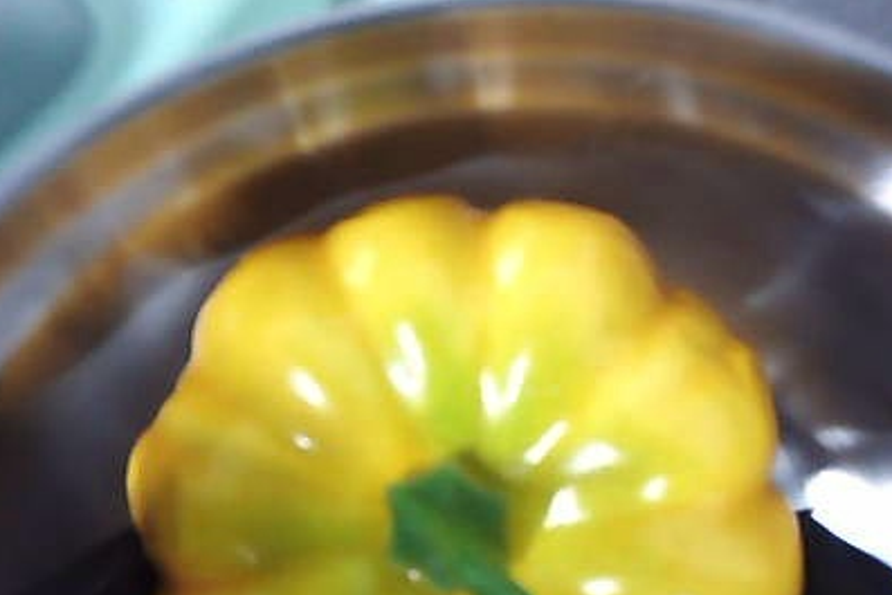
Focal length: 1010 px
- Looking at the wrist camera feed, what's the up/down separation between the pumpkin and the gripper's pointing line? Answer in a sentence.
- That's 15 mm up, gripper frame.
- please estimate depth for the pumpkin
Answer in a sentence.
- I'd say 101 mm.
